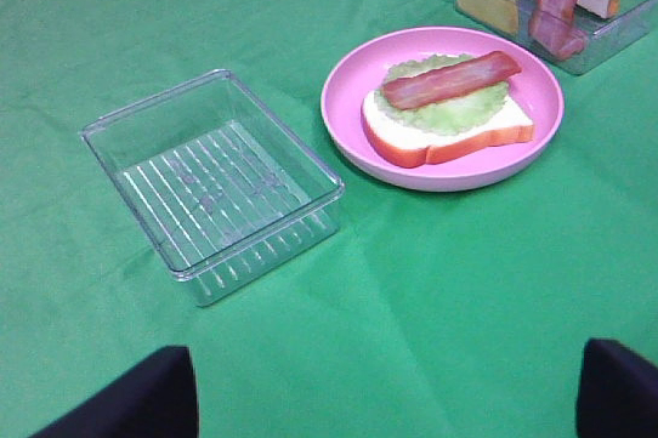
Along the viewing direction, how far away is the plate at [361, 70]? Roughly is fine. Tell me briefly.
From the lens, the plate at [361, 70] is about 57 centimetres away.
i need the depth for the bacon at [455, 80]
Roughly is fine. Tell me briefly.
The range from the camera to the bacon at [455, 80] is 54 centimetres.
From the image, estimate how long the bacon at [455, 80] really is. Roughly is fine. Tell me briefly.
Taking its longest dimension, the bacon at [455, 80] measures about 13 centimetres.
